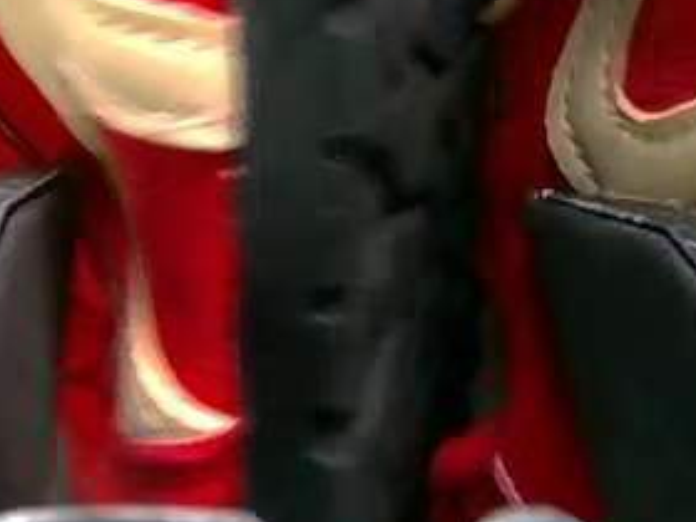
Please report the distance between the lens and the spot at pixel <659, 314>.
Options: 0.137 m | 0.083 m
0.083 m
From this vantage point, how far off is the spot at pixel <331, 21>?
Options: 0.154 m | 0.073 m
0.073 m
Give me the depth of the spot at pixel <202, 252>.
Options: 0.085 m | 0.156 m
0.085 m
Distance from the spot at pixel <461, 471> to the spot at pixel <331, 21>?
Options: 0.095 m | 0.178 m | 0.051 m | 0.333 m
0.051 m
